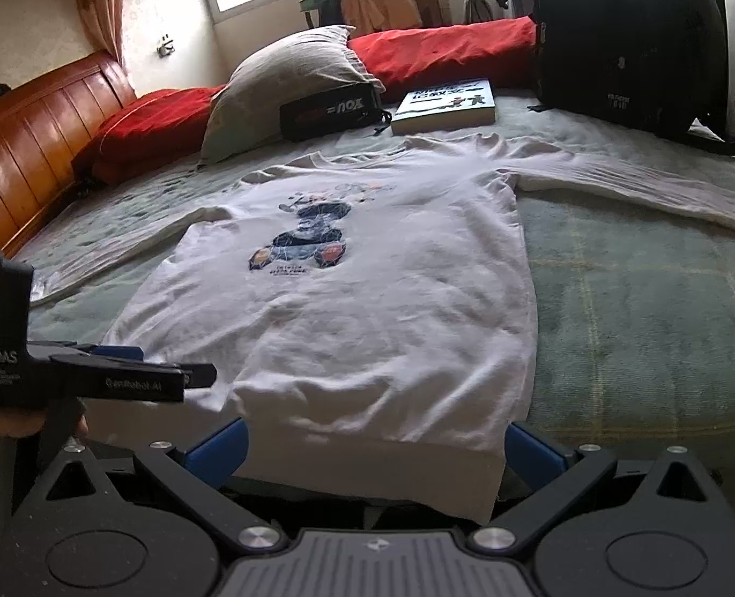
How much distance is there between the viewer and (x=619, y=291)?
0.865 feet

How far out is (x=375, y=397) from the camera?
0.796ft

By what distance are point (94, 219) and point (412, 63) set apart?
866 mm

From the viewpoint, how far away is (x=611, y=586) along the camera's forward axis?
0.04m

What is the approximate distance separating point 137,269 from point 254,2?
257.7cm

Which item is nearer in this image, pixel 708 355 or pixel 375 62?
pixel 708 355

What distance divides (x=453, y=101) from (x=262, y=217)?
439mm

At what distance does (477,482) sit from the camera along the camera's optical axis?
0.21 m

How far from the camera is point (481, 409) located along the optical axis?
0.23 metres

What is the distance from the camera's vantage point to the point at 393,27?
5.235 feet

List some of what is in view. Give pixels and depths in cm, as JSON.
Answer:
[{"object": "white long-sleeved sweatshirt", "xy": [370, 310], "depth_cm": 30.2}, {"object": "soft green checked bed", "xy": [660, 315], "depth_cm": 23.9}]

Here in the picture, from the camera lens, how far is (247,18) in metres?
2.15

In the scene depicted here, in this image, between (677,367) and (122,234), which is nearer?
(677,367)

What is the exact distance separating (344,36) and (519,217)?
3.589ft

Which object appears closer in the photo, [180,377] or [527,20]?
[180,377]

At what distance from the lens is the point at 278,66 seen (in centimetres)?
82.0

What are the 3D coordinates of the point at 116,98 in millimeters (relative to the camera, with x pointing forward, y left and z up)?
(1366, 1124, 922)

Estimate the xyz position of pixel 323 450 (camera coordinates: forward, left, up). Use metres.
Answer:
(0.235, 0.028, -0.094)
